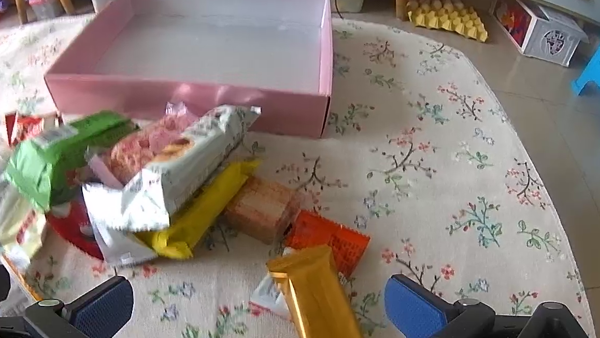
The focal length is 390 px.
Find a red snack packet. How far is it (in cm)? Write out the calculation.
Pixel: (312, 231)
Edge pixels: (293, 224), (360, 259)
Span in the image = √((360 − 293)² + (259 − 224)²) = 76 px
Actual span ≈ 4.9 cm
Depth = focal length × actual span ÷ span in the image = 390 × 4.9 ÷ 76 = 25.1 cm
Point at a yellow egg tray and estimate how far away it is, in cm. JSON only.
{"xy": [430, 8], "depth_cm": 109.5}
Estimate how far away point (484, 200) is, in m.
0.28
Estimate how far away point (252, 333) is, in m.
0.21
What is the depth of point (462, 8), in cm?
112.5
